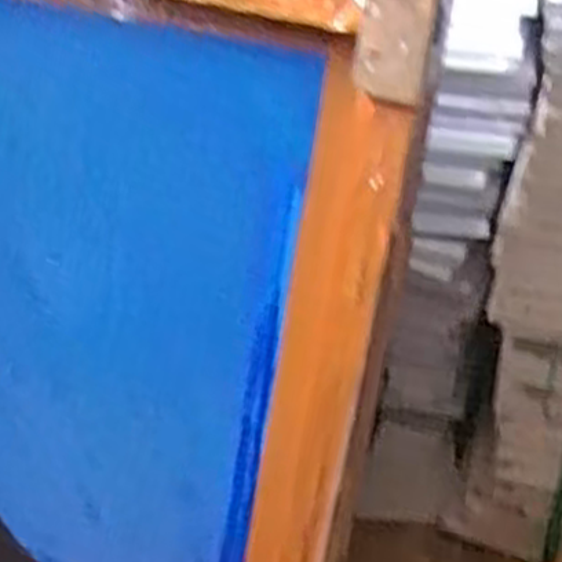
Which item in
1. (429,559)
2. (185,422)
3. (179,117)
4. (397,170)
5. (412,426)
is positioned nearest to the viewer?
(397,170)

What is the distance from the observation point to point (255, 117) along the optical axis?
585 millimetres

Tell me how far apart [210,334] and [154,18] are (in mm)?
191

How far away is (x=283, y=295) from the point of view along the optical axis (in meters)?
0.646

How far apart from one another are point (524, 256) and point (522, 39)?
14.1 centimetres

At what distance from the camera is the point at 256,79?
1.884 ft

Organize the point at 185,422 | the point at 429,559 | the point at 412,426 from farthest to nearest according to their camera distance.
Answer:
the point at 412,426
the point at 429,559
the point at 185,422

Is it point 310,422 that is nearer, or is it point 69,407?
point 310,422

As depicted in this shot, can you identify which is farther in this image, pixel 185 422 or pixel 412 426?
pixel 412 426

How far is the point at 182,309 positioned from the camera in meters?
0.672

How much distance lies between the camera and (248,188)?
2.020ft

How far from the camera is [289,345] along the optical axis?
646 millimetres

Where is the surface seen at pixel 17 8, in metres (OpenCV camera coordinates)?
(-0.140, -0.143, 0.609)

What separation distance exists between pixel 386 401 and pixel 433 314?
94 millimetres

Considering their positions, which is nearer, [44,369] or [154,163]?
[154,163]

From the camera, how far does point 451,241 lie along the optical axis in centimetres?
78.5

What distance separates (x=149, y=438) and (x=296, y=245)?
6.76 inches

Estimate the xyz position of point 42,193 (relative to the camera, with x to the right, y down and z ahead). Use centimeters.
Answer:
(-14.2, -5.1, 66.9)

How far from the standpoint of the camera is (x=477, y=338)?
82.6 centimetres

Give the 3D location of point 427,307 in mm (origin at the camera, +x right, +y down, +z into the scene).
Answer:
(111, 21, 823)

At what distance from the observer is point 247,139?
1.954 feet

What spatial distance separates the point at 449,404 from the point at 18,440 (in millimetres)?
345

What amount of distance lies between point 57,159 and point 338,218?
180 millimetres
